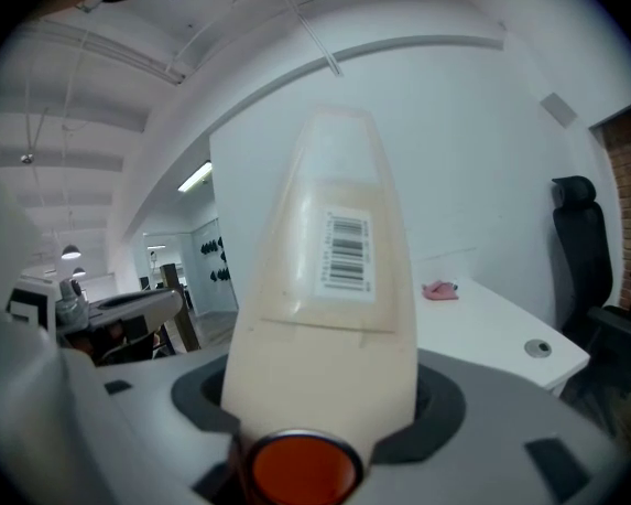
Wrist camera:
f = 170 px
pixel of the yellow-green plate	no yellow-green plate visible
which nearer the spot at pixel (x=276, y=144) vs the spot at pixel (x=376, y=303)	the spot at pixel (x=376, y=303)
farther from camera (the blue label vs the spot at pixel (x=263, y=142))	can't see any blue label
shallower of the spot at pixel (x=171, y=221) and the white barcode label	the white barcode label
